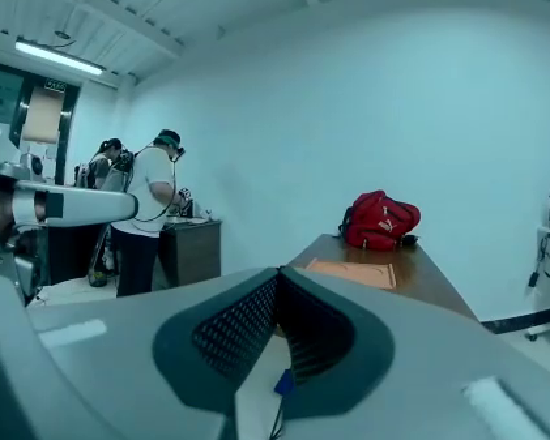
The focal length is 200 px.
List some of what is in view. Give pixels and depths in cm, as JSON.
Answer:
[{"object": "box", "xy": [357, 272], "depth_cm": 55.2}]

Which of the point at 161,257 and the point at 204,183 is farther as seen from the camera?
the point at 204,183

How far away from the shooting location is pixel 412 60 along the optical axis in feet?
2.879

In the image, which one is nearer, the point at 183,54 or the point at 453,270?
the point at 453,270

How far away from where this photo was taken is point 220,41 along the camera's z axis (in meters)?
1.572

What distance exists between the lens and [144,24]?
4.300 feet

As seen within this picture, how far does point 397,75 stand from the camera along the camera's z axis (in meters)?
0.946

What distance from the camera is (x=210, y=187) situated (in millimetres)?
1761

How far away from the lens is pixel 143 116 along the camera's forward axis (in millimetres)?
2297

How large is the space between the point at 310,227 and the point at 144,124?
2639 millimetres

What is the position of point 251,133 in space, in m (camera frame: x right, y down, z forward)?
(-0.199, -0.701, 1.508)

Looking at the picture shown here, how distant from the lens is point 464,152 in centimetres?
86.6

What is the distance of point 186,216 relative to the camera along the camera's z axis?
1.841 meters

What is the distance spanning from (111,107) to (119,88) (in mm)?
380

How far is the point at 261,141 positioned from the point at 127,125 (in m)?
2.686

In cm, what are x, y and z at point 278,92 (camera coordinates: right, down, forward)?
(2.6, -100.7, 134.8)

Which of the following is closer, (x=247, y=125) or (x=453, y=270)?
(x=453, y=270)

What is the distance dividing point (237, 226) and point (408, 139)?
1.437 meters
